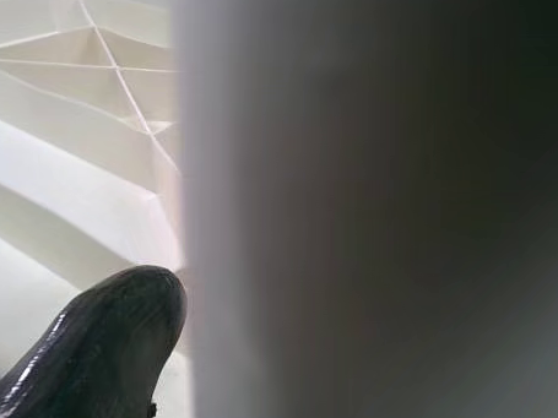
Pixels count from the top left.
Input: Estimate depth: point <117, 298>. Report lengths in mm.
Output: 71
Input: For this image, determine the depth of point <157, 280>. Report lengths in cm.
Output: 8
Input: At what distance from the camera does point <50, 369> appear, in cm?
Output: 6
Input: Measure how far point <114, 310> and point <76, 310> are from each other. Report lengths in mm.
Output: 5
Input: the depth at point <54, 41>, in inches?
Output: 15
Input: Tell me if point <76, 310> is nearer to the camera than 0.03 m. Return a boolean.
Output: False
